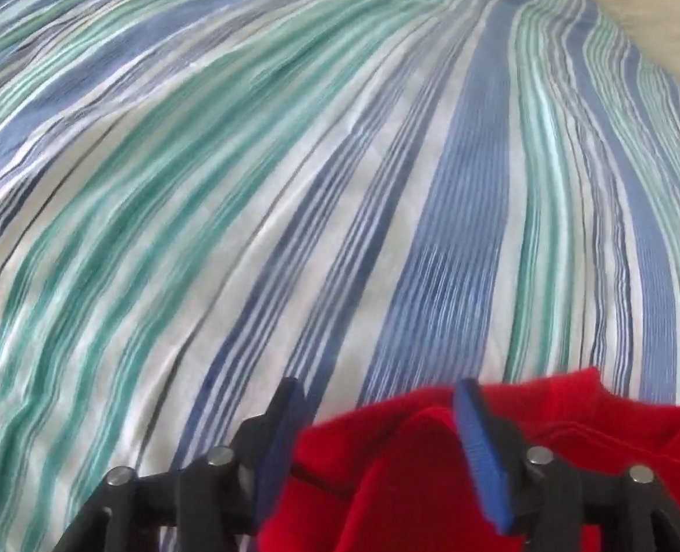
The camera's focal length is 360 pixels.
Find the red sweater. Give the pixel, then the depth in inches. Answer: <428, 543>, 4.2 inches
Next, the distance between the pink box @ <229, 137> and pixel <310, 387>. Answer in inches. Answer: not in view
